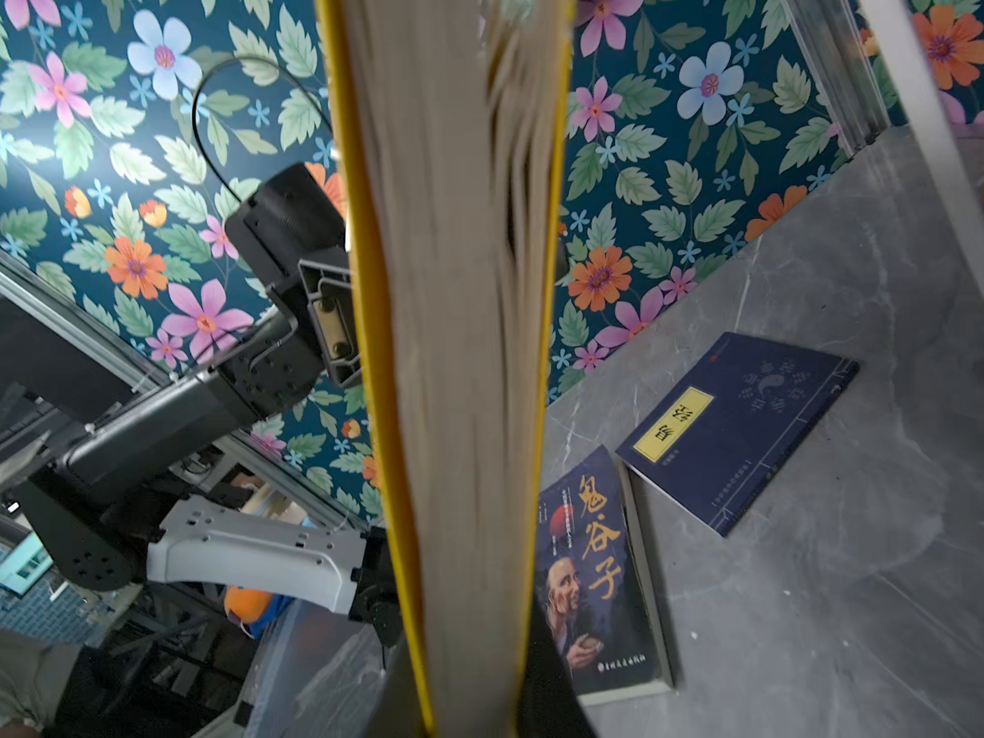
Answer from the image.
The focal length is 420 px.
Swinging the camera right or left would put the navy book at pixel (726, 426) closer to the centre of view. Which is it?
right
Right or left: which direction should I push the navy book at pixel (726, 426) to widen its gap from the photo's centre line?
right
